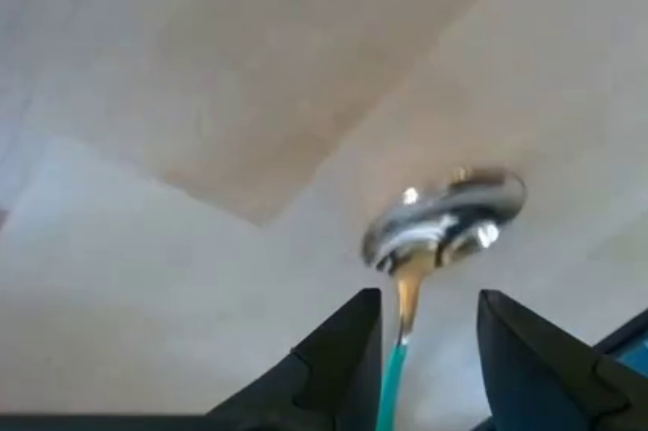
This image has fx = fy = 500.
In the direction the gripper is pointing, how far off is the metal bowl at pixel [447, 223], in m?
about 0.050 meters
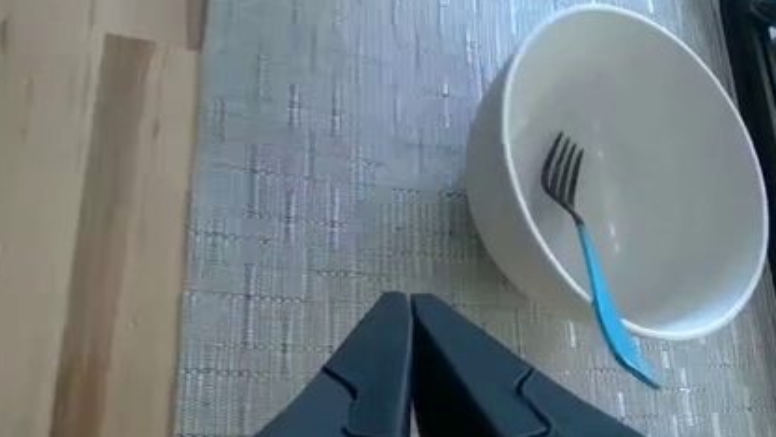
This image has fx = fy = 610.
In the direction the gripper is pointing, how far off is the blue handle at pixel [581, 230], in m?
about 0.160 meters
